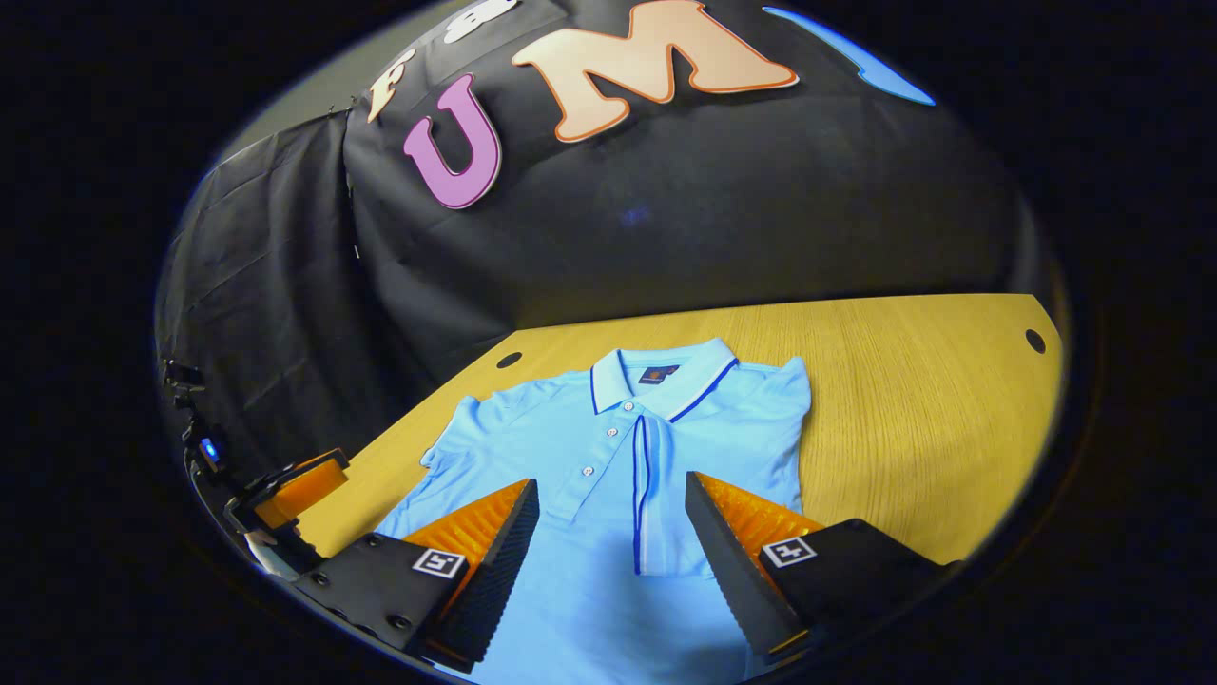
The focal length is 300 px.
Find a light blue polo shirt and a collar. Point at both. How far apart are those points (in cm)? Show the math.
Light blue polo shirt: pixel (686, 431), depth ≈ 22.5 cm
Collar: pixel (707, 360), depth ≈ 30.0 cm
Gap across the image ≈ 7.3 cm
Depth gap = 30.0 − 22.5 = 7.5 cm
Total distance = √(gap across the image² + depth gap²) = √(7.3² + 7.5²) = 10.5 cm
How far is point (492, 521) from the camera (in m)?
0.093
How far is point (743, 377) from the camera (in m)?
0.269
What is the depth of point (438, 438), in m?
0.350
